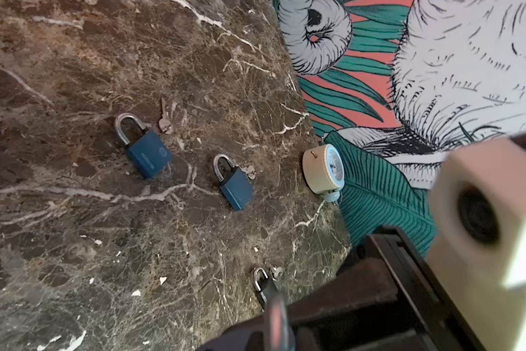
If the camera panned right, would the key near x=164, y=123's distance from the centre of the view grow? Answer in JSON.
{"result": "yes"}

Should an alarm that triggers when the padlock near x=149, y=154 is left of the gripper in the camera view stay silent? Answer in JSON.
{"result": "no"}

